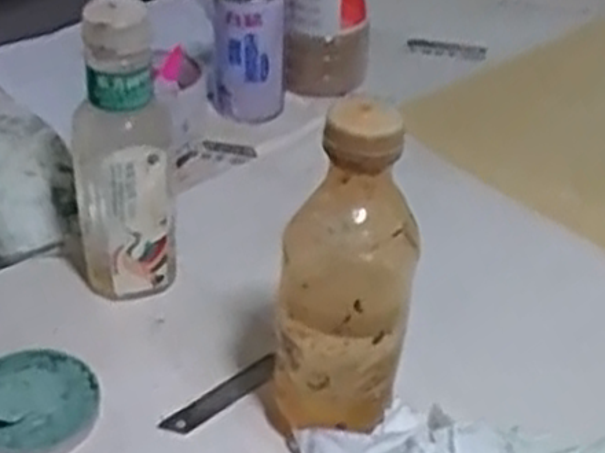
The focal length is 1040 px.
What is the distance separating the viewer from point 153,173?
0.649 meters

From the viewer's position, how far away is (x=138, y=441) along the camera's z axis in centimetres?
60.5

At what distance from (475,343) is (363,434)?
18.7 cm

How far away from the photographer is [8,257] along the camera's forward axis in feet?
2.407

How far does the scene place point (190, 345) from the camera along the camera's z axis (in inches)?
26.43

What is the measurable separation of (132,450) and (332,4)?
0.483 m

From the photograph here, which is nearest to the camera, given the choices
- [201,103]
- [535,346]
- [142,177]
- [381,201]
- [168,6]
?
[381,201]

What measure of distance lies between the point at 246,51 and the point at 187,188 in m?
0.151

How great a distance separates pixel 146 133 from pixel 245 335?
145mm

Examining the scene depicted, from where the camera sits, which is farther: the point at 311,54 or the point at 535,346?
the point at 311,54

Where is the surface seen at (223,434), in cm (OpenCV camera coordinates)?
(-4.7, 12.5, 62.0)

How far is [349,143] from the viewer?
0.512m

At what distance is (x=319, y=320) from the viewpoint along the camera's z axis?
54.5 centimetres

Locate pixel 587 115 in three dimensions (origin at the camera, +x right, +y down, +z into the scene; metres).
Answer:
(0.253, -0.098, 0.944)

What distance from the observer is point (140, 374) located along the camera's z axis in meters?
0.645

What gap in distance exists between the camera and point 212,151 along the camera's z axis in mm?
905

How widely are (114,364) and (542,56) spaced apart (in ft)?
1.879

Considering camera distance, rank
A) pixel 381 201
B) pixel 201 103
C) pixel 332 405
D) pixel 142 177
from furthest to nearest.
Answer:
1. pixel 201 103
2. pixel 142 177
3. pixel 332 405
4. pixel 381 201

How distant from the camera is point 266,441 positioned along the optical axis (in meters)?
0.615

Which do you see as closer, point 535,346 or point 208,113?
point 535,346

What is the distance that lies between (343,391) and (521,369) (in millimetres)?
212

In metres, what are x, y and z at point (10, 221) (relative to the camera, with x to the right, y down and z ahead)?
(-0.204, -0.003, 0.720)

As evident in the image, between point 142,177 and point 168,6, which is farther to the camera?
point 168,6
